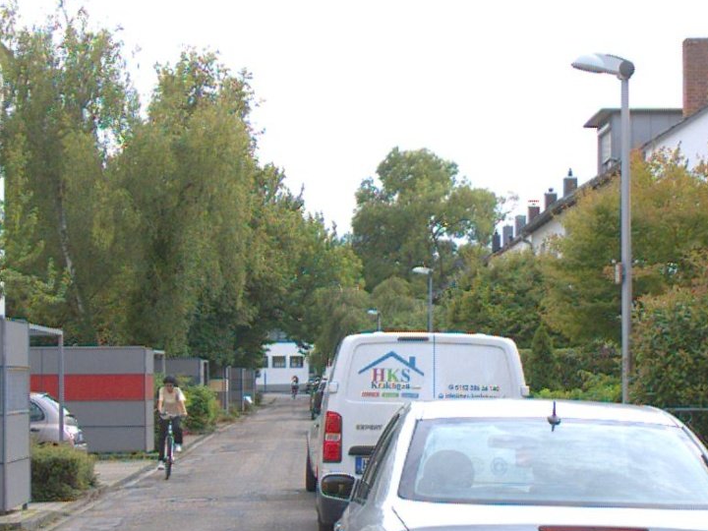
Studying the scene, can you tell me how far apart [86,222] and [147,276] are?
2.49 m

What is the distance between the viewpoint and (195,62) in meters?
67.0

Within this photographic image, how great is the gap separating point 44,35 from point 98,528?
110 feet

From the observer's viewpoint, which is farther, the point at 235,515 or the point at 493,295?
the point at 493,295

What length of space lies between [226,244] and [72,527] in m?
34.0

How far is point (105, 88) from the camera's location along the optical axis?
163 feet

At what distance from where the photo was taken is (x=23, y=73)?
50798mm

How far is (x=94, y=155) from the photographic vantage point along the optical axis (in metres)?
53.2

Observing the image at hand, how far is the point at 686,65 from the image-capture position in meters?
39.4

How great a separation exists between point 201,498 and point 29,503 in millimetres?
2547

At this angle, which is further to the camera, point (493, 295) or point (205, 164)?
point (205, 164)

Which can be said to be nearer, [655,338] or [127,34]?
[655,338]

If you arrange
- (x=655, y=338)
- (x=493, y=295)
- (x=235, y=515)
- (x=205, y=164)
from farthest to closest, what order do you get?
(x=205, y=164)
(x=493, y=295)
(x=235, y=515)
(x=655, y=338)

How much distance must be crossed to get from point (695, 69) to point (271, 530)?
25.8 m

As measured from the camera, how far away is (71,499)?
22.2 m

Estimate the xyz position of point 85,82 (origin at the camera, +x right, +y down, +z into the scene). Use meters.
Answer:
(-8.33, -5.39, 49.90)

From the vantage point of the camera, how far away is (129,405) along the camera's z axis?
34832 millimetres

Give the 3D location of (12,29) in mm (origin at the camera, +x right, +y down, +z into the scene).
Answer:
(-10838, -7103, 51244)

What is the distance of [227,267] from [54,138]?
6847 millimetres

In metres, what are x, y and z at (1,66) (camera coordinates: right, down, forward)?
(-10.77, -5.78, 49.26)

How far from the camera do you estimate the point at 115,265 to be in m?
52.7

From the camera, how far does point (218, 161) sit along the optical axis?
4865 centimetres

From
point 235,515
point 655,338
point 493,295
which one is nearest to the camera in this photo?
point 655,338
